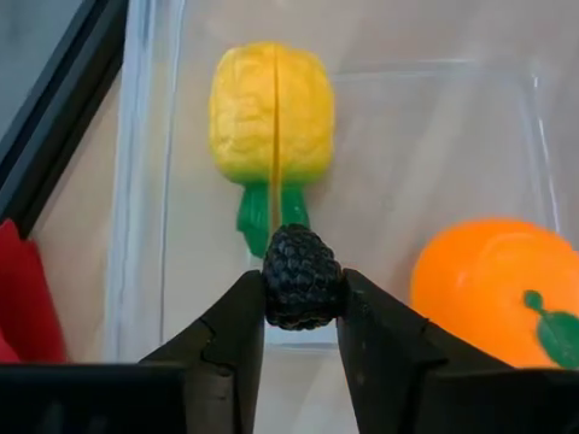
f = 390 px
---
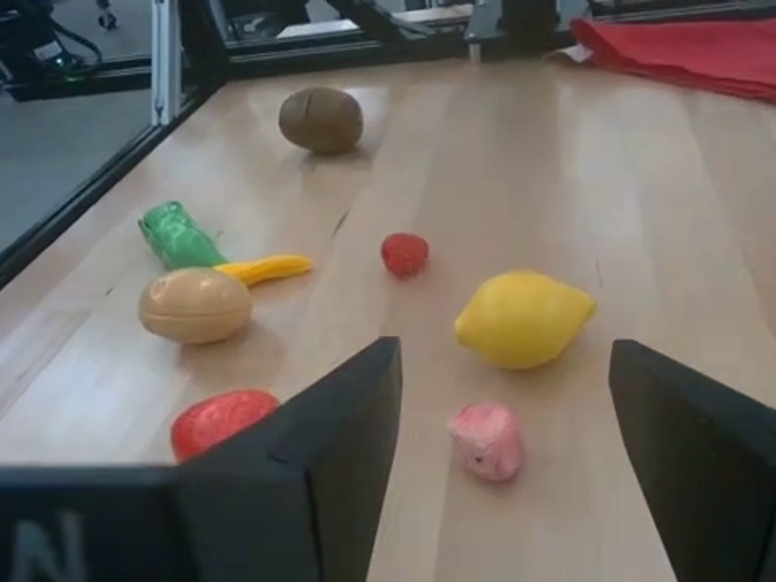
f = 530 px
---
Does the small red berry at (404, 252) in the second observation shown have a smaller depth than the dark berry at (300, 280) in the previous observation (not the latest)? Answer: no
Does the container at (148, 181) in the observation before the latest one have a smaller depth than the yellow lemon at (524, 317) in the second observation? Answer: yes
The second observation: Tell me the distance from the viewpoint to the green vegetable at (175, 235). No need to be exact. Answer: 0.32 m
